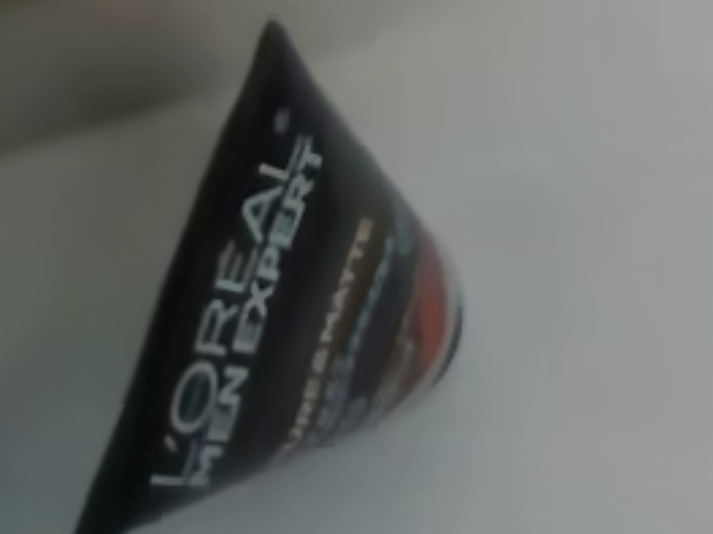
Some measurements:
1. Please tell me the depth of the spot at pixel (695, 76) as seen from the camera. Answer in m. No need to be exact. Just the number.
0.34
2. Could you check if the spot at pixel (703, 343) is closer to the camera than 0.2 meters? Reply YES or NO.
NO
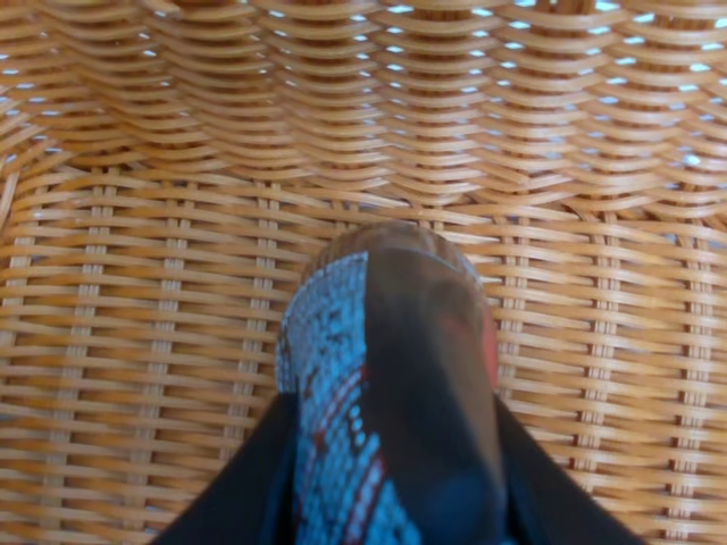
3. Please tell me the depth of the spot at pixel (568, 390) as seen from the camera. Answer in m. No need to be exact. Just the number.
0.18
4. Could you check if the basket at pixel (136, 284) is closer to the camera than 0.4 meters? Reply YES or NO.
YES
